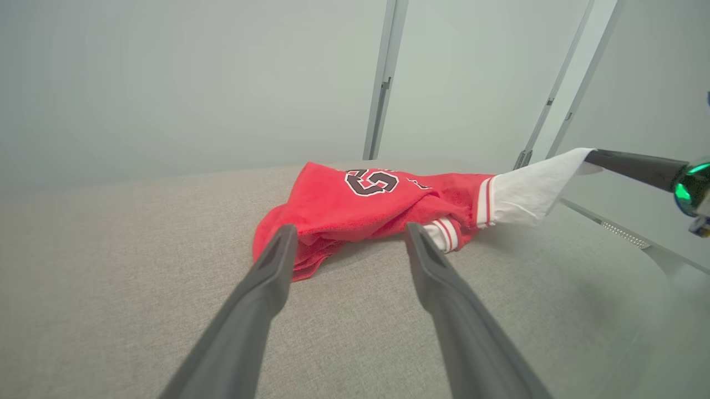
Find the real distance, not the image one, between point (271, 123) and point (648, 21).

Point (648, 21) lies at a distance from point (271, 123) of about 124.5 cm.

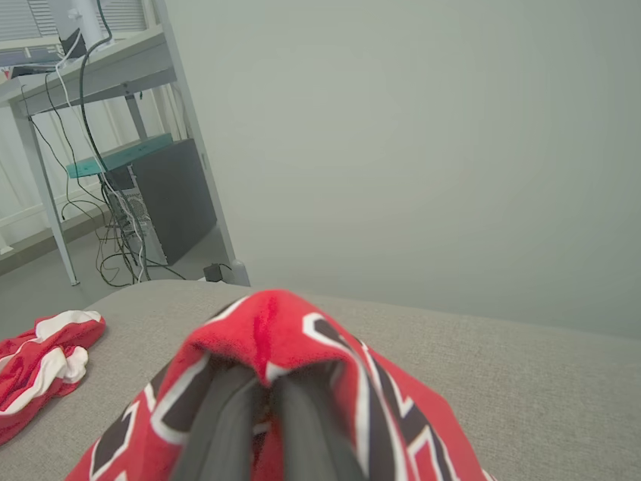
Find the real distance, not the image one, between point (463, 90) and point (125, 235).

Point (125, 235) lies at a distance from point (463, 90) of about 135.4 cm.

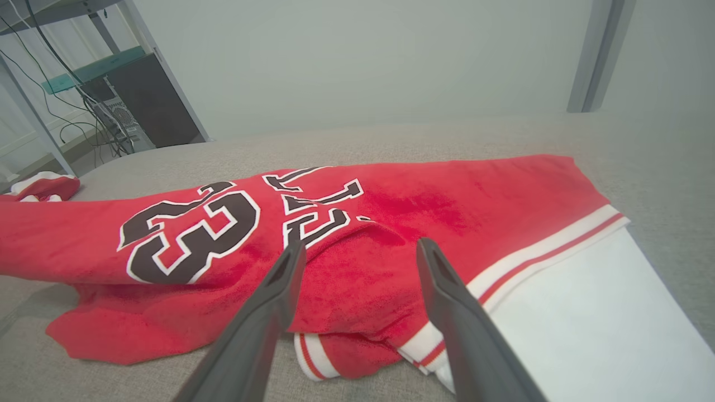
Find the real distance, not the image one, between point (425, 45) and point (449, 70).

Point (449, 70) lies at a distance from point (425, 45) of about 6.6 cm.

